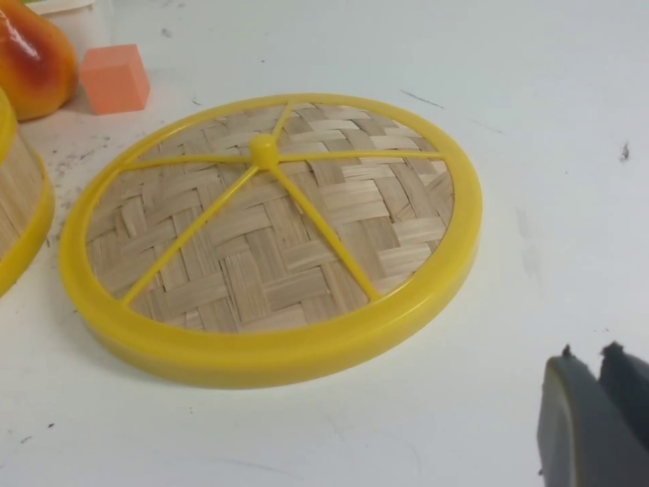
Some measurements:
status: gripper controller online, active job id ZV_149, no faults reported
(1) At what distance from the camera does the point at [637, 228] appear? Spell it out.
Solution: Thirty-one centimetres
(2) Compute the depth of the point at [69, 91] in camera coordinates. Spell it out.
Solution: Forty-four centimetres
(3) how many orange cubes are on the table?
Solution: there is one orange cube.
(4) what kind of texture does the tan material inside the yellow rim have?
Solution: woven
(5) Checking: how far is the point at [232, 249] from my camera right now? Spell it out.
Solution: Twenty-nine centimetres
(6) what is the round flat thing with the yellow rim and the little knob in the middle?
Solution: it's a lid, like one for a steamer basket.
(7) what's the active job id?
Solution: the active job id is ZV_149.
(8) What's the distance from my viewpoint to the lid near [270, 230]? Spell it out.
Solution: Twenty-nine centimetres
